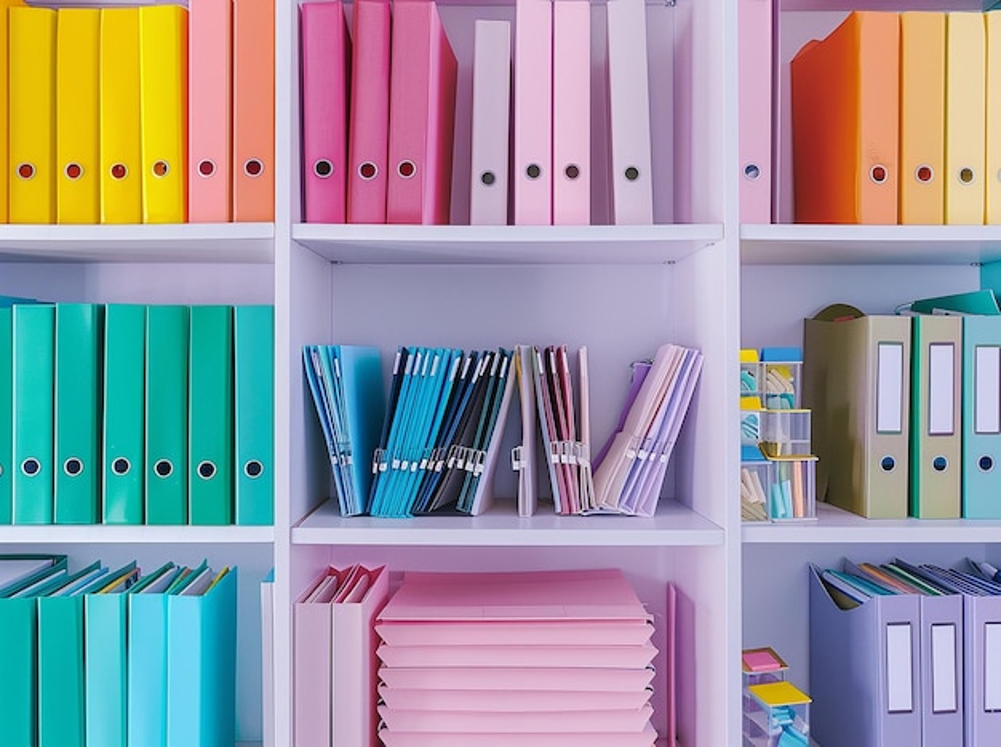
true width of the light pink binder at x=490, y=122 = 0.06m
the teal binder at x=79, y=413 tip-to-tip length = 0.32m
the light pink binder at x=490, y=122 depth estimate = 2.11m
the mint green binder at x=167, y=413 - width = 0.06m
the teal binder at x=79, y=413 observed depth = 2.05m
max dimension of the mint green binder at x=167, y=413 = 0.32m
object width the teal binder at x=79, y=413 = 0.07m
